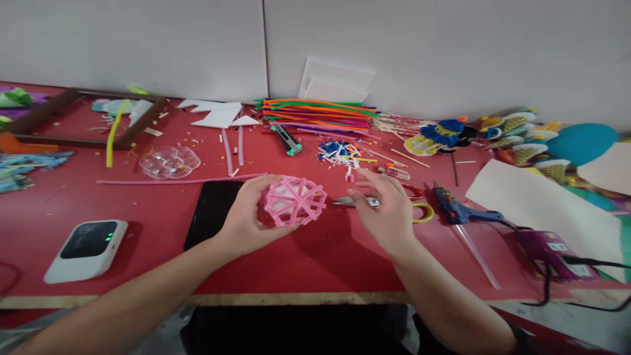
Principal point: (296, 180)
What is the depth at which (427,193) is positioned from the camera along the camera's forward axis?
0.352 metres

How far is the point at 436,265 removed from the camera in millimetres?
192

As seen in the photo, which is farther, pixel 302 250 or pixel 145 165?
pixel 145 165

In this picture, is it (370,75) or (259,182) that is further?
(370,75)

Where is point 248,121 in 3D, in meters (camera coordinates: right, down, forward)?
(-0.126, -0.205, 0.407)

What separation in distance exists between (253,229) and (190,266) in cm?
9.7

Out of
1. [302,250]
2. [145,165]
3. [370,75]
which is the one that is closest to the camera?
[302,250]

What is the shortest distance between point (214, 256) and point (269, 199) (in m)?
0.114

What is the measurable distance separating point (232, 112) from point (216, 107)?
0.168 ft

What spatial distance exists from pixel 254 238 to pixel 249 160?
0.229m

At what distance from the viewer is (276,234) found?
0.626ft

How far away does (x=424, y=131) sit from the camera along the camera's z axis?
14.71 inches

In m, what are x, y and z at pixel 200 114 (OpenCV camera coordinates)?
(-0.254, -0.230, 0.412)

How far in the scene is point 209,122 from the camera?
0.393 metres

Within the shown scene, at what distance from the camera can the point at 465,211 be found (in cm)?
31.3

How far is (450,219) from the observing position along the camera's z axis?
1.041ft

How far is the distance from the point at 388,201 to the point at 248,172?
26.2cm

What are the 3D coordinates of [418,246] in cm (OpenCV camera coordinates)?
(15.1, 10.9, 19.1)

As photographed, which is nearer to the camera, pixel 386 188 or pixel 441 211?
pixel 386 188

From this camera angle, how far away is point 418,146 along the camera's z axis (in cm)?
42.1

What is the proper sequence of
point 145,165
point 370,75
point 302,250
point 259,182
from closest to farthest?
point 259,182 < point 302,250 < point 145,165 < point 370,75

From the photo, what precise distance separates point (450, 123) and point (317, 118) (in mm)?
300

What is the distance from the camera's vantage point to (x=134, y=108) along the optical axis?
0.361 metres
